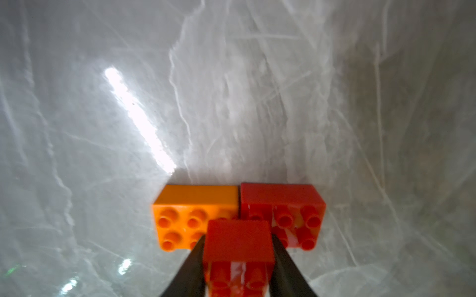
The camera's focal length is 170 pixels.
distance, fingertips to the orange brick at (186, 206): 3.5 centimeters.
